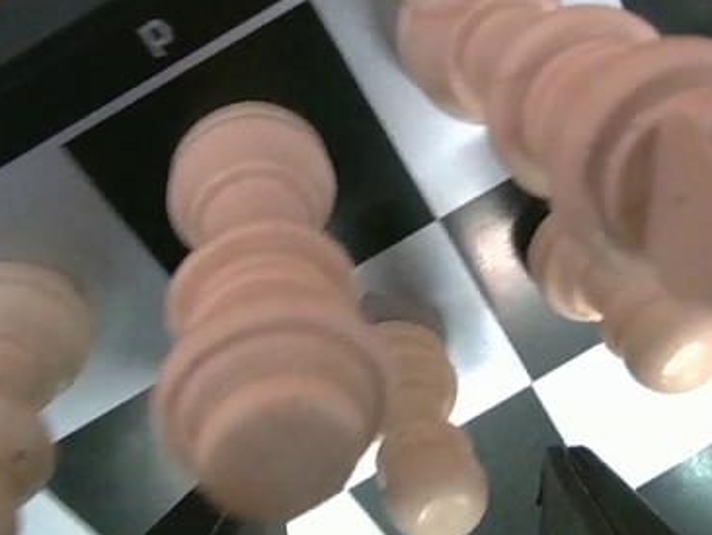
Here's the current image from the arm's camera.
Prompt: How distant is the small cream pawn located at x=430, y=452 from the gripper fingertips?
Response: The gap is 0.6 in.

